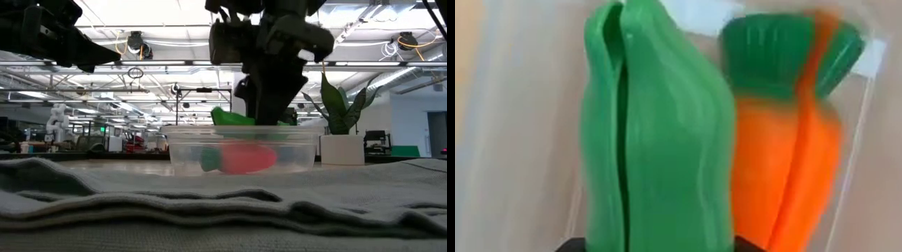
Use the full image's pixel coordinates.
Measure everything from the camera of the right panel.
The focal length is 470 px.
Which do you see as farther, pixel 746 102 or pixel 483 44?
pixel 483 44

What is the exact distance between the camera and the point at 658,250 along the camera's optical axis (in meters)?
0.089

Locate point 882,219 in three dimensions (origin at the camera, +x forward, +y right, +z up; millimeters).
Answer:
(162, 66, -31)

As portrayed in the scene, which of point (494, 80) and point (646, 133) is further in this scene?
point (494, 80)

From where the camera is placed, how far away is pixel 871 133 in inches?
6.41

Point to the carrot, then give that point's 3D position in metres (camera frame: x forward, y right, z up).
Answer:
(803, 144), at (0.123, 0.031, -0.005)

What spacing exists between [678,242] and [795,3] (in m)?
0.101

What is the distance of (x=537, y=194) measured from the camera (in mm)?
154

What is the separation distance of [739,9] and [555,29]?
6.1cm

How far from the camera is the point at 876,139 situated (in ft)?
0.534

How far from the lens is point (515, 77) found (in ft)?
0.514

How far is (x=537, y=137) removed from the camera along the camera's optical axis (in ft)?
0.508

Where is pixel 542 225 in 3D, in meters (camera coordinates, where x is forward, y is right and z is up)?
(0.152, -0.047, -0.034)

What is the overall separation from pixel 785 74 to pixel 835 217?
2.41 inches

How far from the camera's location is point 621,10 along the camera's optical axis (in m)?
0.090

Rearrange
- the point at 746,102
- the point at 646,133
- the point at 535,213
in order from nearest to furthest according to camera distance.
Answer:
the point at 646,133, the point at 746,102, the point at 535,213

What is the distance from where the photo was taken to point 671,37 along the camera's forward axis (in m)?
0.091

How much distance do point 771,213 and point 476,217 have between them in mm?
100
